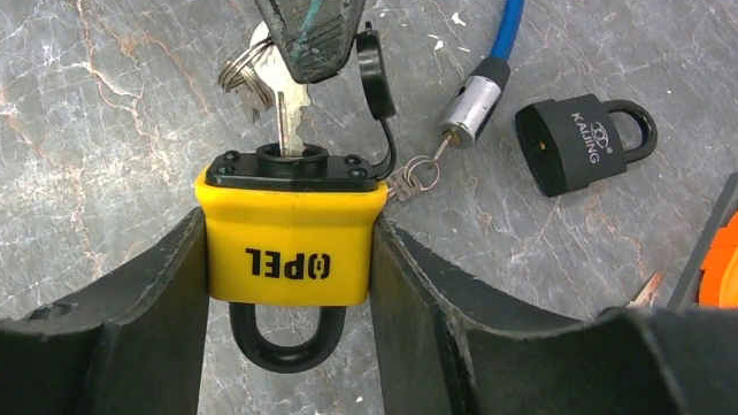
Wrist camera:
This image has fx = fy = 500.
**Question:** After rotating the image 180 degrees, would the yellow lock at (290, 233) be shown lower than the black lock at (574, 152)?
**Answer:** no

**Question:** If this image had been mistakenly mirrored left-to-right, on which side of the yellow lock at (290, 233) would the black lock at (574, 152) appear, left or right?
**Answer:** left

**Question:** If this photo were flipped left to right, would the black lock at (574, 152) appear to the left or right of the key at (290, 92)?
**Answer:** left

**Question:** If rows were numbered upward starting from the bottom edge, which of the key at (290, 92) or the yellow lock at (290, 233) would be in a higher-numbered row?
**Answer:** the key

